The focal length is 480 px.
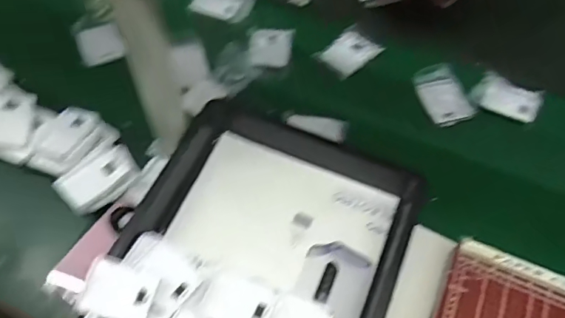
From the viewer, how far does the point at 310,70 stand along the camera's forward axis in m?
0.99

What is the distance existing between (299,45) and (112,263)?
1.906 ft

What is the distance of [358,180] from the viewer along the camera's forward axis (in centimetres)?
76.8

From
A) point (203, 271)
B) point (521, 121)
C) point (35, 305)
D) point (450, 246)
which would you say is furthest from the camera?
point (35, 305)

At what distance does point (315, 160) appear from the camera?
782 millimetres

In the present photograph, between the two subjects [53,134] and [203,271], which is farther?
[53,134]

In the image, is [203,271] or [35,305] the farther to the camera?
[35,305]

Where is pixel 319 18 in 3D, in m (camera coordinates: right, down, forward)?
(0.076, -0.291, 0.995)

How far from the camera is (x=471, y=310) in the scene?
2.068 ft

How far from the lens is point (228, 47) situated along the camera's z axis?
899mm

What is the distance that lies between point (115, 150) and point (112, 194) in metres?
0.08

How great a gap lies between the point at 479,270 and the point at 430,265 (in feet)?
0.24

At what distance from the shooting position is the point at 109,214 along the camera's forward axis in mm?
722

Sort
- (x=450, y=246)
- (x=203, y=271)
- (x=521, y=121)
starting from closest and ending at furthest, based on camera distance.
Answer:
(x=203, y=271), (x=450, y=246), (x=521, y=121)

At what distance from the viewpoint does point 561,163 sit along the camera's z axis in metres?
0.90

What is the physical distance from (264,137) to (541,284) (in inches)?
17.91

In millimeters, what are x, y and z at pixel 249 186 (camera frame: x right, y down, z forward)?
(-53, 45, 773)

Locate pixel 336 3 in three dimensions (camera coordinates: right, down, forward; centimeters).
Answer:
(11.0, -32.0, 98.3)

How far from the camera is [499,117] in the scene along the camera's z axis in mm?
880

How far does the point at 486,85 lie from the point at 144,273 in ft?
2.19

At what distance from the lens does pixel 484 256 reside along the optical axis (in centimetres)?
66.9

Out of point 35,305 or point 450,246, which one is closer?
point 450,246

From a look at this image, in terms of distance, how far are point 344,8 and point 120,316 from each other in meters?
0.72
